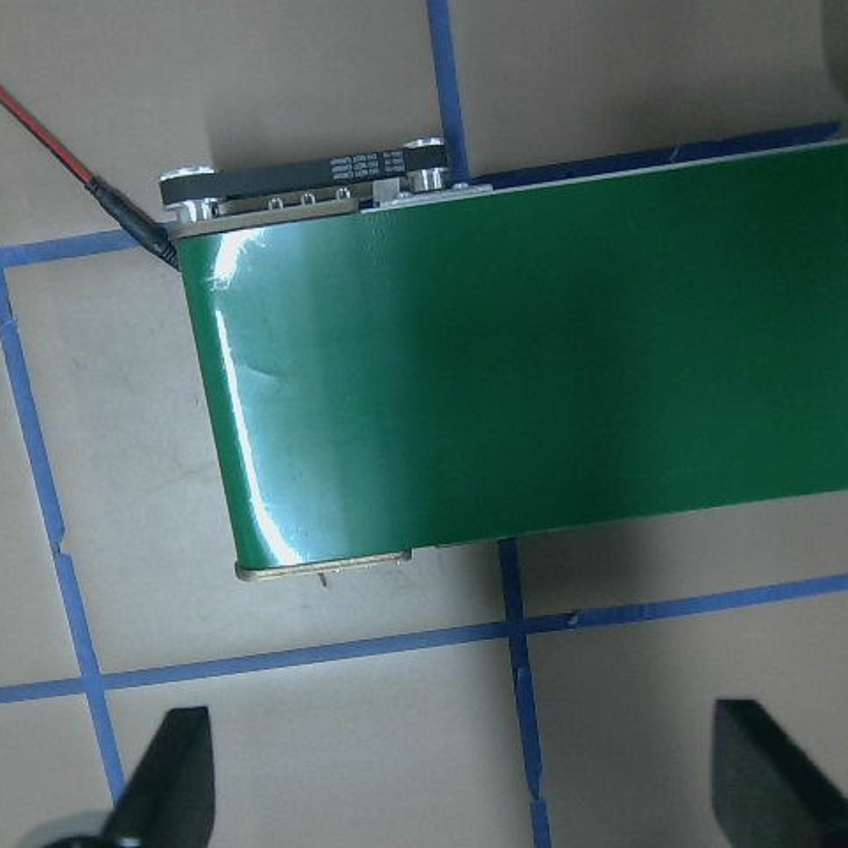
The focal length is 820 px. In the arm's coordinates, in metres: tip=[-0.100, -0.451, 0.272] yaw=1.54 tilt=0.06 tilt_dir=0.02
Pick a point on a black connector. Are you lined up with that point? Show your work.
Black connector: at (126, 212)
Where the gripper would land: (421, 476)
Gap right in the image ≈ -0.141 m
Gap up in the image ≈ 0.121 m
Image right, in the arm's axes = (cos(yaw), sin(yaw)) = (cos(1.54), sin(1.54)) = (0.031, 1.000)
Image up, in the arm's axes = (-sin(yaw), cos(yaw)) = (-1.000, 0.031)
Move = gap right × image right + gap up × image up = -0.141 × (0.031, 1.000) + 0.121 × (-1.000, 0.031) = (-0.125, -0.137) m
New position = tip + move = (-0.100, -0.451) + (-0.125, -0.137) = (-0.225, -0.588) m
Length of the move = √((-0.125)² + (-0.137)²) = 0.185 m
Lined up (within 0.02 m)? 0.185 ≥ 0.02, so no
